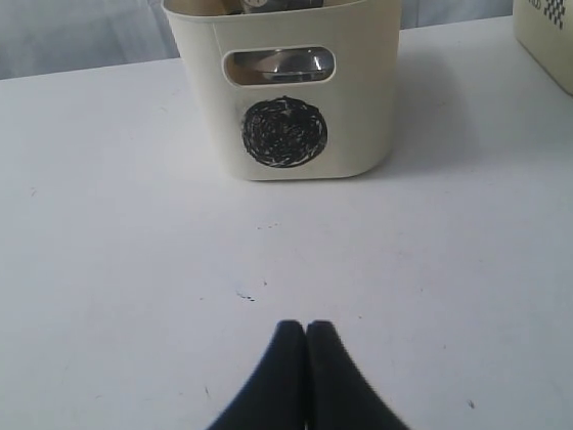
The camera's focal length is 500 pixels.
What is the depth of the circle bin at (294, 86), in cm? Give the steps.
True span ≈ 15.3 cm
Edges: (194, 90), (394, 90)
Apparent span = 394 − 194 = 200 px
Depth = focal length × true span ÷ apparent span = 500 × 15.3 ÷ 200 = 38.2 cm
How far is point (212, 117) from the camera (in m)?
0.394
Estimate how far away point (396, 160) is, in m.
0.440
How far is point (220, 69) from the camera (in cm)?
35.9
